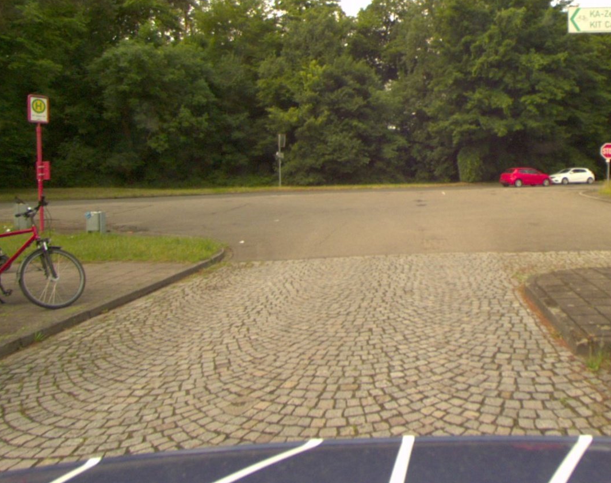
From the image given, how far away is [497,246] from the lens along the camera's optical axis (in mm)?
10443

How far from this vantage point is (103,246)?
498 inches

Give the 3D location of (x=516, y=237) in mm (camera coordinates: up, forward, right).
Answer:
(51, 11520, 4911)

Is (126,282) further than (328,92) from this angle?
No

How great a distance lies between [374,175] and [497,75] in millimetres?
13866

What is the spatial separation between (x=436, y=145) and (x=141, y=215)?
97.3 ft

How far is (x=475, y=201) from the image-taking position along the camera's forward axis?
22.9 metres

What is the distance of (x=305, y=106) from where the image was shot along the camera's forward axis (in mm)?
43042

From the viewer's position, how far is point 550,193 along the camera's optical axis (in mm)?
29524

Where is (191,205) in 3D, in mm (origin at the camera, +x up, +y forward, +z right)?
(1790, 25739, -5011)

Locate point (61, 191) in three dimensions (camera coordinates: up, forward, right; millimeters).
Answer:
(3275, 35544, -14404)

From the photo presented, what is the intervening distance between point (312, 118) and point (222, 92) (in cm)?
874

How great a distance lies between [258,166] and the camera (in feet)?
162

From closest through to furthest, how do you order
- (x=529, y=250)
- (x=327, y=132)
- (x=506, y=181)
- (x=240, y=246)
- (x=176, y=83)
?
1. (x=529, y=250)
2. (x=240, y=246)
3. (x=506, y=181)
4. (x=176, y=83)
5. (x=327, y=132)

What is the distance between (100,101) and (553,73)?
34472 mm

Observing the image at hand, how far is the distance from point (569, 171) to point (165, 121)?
38162 millimetres

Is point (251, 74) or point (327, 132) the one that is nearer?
point (327, 132)

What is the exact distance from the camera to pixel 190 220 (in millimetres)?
19946

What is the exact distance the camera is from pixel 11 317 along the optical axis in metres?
7.01

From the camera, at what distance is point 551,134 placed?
41.4 metres

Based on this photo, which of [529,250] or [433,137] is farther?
[433,137]

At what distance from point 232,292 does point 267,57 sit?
144ft

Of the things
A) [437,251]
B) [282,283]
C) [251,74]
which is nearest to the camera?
[282,283]
